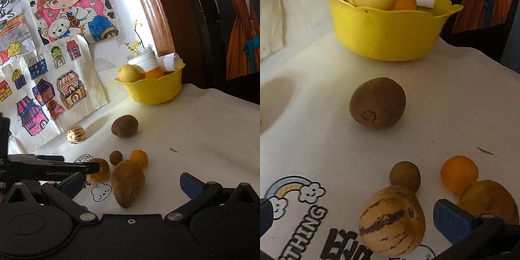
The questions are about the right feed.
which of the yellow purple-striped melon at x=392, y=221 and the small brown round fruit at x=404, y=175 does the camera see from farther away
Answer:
the small brown round fruit
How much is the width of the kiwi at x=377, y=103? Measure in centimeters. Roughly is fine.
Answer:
approximately 5 cm
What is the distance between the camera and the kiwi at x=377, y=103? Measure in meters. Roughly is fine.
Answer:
approximately 0.24 m
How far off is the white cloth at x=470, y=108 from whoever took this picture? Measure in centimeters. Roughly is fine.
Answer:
approximately 31 cm
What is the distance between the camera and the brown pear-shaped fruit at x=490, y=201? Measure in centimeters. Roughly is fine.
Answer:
approximately 15 cm
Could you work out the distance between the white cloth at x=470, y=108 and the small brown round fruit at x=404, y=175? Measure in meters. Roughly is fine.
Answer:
approximately 0.17 m
